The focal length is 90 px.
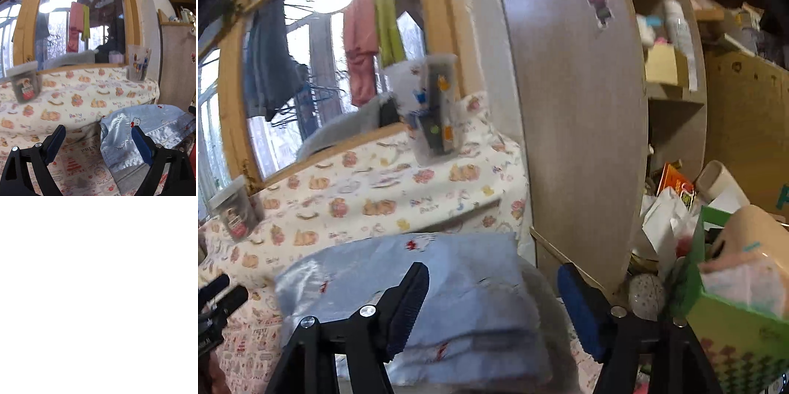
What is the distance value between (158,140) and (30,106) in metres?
0.309

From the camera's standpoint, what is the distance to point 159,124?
0.193 meters

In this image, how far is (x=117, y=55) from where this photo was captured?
48.3cm

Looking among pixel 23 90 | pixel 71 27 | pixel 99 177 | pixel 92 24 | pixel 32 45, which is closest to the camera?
pixel 99 177

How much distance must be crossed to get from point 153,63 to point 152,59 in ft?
0.086

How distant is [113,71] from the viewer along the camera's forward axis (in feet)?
1.291

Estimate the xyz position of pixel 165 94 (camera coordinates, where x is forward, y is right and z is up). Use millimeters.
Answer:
(380, 341, 20)

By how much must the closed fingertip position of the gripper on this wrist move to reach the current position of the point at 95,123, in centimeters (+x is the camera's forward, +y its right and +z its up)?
(12.5, -0.6, -3.4)

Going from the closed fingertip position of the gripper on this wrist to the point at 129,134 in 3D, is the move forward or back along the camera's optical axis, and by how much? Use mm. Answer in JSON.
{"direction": "forward", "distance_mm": 57}

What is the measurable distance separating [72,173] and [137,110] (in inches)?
9.42

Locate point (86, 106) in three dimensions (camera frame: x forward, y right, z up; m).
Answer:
(0.234, -0.029, -0.022)

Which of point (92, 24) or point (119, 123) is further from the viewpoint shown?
point (92, 24)

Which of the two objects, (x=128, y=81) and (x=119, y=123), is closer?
(x=119, y=123)

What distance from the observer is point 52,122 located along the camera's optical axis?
18.6 cm

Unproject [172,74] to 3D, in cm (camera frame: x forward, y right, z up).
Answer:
(32.2, 35.1, 11.3)

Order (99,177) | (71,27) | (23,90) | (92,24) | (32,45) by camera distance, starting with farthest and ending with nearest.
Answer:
(92,24), (71,27), (32,45), (23,90), (99,177)

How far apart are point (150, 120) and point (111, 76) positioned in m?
0.235

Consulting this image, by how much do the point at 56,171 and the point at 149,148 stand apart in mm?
231

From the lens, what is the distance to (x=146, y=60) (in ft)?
1.030

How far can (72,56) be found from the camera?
0.472 metres

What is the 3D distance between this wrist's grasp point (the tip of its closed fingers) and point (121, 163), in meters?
0.104

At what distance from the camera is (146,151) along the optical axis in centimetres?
6.5

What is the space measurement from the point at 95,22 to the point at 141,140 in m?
1.348

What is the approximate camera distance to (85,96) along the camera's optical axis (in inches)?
9.34

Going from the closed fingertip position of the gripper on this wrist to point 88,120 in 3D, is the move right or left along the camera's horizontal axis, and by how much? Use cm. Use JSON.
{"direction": "left", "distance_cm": 2.3}

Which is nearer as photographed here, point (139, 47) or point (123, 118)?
point (123, 118)

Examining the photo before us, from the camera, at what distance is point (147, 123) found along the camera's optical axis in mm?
200
